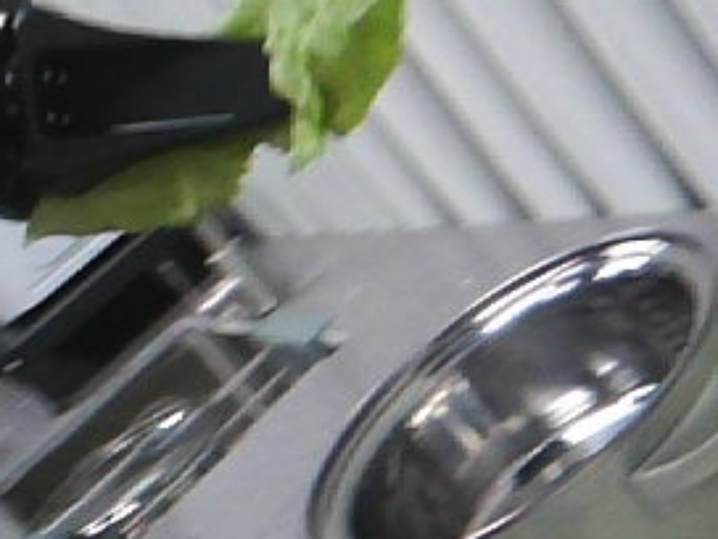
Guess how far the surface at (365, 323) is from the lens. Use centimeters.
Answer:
Relative to the camera, the surface at (365, 323) sits at a depth of 134.2 cm.
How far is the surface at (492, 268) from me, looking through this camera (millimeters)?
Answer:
The distance between the lens and the surface at (492, 268) is 1229 mm.
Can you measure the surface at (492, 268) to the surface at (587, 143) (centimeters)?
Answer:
Straight-line distance, the surface at (492, 268) to the surface at (587, 143): 20.5 cm.
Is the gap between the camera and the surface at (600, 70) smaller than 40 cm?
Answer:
no
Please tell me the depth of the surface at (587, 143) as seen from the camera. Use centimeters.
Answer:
The range from the camera to the surface at (587, 143) is 106.1 cm.
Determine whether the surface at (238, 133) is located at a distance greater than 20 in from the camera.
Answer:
no
